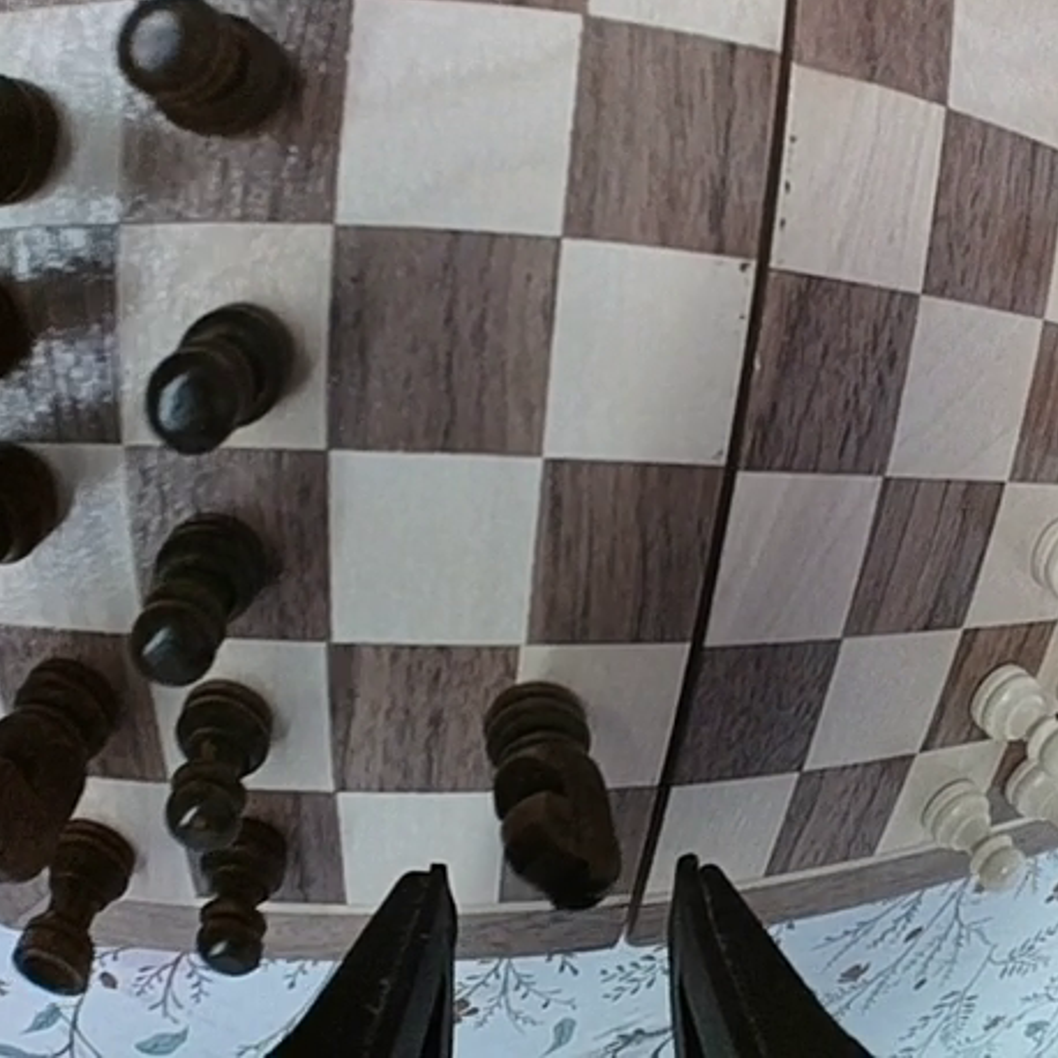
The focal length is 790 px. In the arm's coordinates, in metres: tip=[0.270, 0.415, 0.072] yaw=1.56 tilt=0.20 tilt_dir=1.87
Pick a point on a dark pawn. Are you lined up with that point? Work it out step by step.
Dark pawn: at (553, 809)
Spot straight below the gripper: (559, 901)
Offset right in the image ≈ 0.002 m
Offset up in the image ≈ 0.009 m
Image right, in the arm's axes = (cos(yaw), sin(yaw)) = (cos(1.56), sin(1.56)) = (0.011, 1.000)
Image up, in the arm's axes = (-sin(yaw), cos(yaw)) = (-1.000, 0.011)
Move = offset right × image right + offset up × image up = 0.002 × (0.011, 1.000) + 0.009 × (-1.000, 0.011) = (-0.009, 0.002) m
New position = tip + move = (0.270, 0.415) + (-0.009, 0.002) = (0.261, 0.417) m
Distance to move = √((-0.009)² + 0.002²) = 0.009 m
Lined up (within 0.02 m)? 0.009 < 0.02, so yes
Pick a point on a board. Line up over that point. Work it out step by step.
Board: at (629, 393)
Spot straight below the gripper: (559, 901)
Offset right in the image ≈ 0.019 m
Offset up in the image ≈ 0.056 m
Image right, in the arm's axes = (cos(yaw), sin(yaw)) = (cos(1.56), sin(1.56)) = (0.011, 1.000)
Image up, in the arm's axes = (-sin(yaw), cos(yaw)) = (-1.000, 0.011)
Move = offset right × image right + offset up × image up = 0.019 × (0.011, 1.000) + 0.056 × (-1.000, 0.011) = (-0.056, 0.020) m
New position = tip + move = (0.270, 0.415) + (-0.056, 0.020) = (0.214, 0.435) m
Distance to move = √((-0.056)² + 0.020²) = 0.059 m
Lined up already (within 0.02 m)? 0.059 ≥ 0.02, so no
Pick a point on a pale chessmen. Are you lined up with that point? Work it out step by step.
Pale chessmen: at (1015, 710)
Spot straight below the gripper: (559, 901)
Offset right in the image ≈ 0.101 m
Offset up in the image ≈ -0.011 m (measured parallel to the ground, though from here the point appears above the landing spot)
Image right, in the arm's axes = (cos(yaw), sin(yaw)) = (cos(1.56), sin(1.56)) = (0.011, 1.000)
Image up, in the arm's axes = (-sin(yaw), cos(yaw)) = (-1.000, 0.011)
Move = offset right × image right + offset up × image up = 0.101 × (0.011, 1.000) + (-0.011) × (-1.000, 0.011) = (0.012, 0.101) m
New position = tip + move = (0.270, 0.415) + (0.012, 0.101) = (0.282, 0.516) m
Distance to move = √(0.012² + 0.101²) = 0.102 m
Lined up (within 0.02 m)? 0.102 ≥ 0.02, so no
